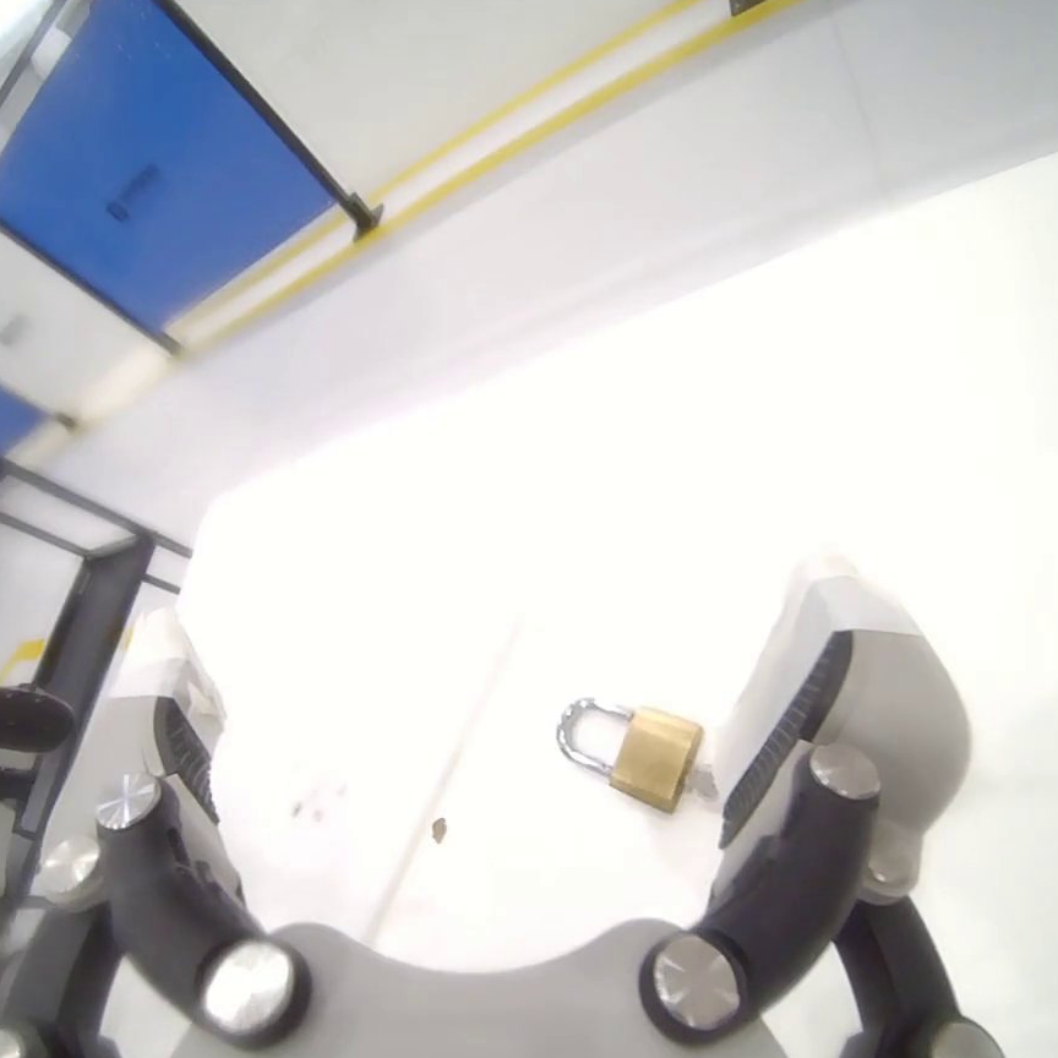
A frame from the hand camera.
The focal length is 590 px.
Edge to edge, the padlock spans 0.042 m.
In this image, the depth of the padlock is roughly 0.288 m.
